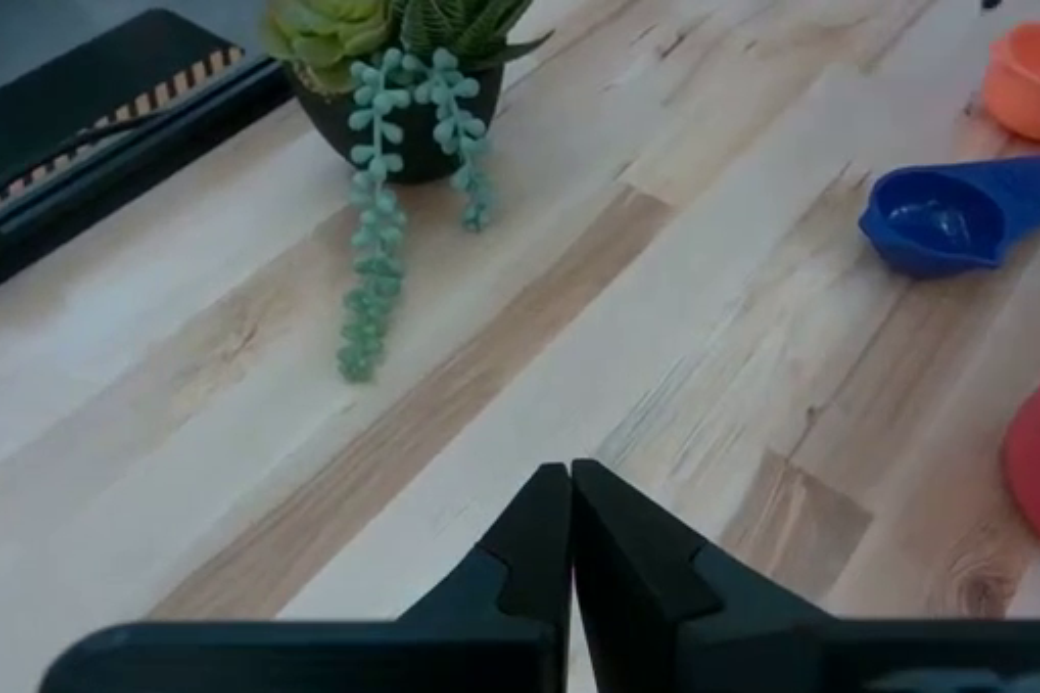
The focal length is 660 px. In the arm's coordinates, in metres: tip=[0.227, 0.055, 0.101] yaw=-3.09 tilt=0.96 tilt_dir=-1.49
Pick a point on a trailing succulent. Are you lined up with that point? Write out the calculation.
Trailing succulent: at (332, 37)
Where the gripper would land, going straight down: (551, 654)
Error right in the picture ≈ -0.086 m
Error up in the picture ≈ 0.229 m
Picture right, in the arm's axes = (cos(yaw), sin(yaw)) = (cos(-3.09), sin(-3.09)) = (-0.999, -0.052)
Picture up, in the arm's axes = (-sin(yaw), cos(yaw)) = (0.052, -0.999)
Move = error right · picture right + error up · picture up = -0.086 · (-0.999, -0.052) + 0.229 · (0.052, -0.999) = (0.098, -0.224) m
Target = tip + move = (0.227, 0.055) + (0.098, -0.224) = (0.325, -0.169) m
Distance to move = √(0.098² + (-0.224)²) = 0.244 m
Lined up (within 0.02 m)? 0.244 ≥ 0.02, so no
